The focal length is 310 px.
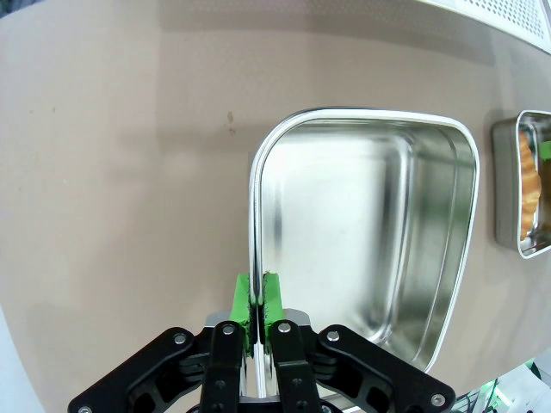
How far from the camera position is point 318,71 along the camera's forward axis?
294 millimetres

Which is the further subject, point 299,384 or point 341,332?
point 341,332

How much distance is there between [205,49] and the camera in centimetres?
27.7

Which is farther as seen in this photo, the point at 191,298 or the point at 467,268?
the point at 467,268

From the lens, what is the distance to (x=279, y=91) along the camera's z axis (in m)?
0.29

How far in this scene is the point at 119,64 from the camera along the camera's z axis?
0.27 meters

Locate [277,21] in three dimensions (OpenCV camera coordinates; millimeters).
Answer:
(9, -198, 282)

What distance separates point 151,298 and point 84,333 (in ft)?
0.33

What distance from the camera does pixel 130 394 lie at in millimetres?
77

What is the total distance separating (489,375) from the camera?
384 millimetres

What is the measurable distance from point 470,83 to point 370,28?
15.0cm

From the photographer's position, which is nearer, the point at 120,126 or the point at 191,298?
the point at 120,126

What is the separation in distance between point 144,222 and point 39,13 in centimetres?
29.5

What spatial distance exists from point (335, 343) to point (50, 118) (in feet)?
1.10

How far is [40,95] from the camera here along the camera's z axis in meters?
0.26

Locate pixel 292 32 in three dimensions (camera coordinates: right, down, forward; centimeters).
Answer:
(2.4, -18.7, 28.6)

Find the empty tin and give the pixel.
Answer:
(370, 233)

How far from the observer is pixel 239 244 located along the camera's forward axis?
12.00 inches
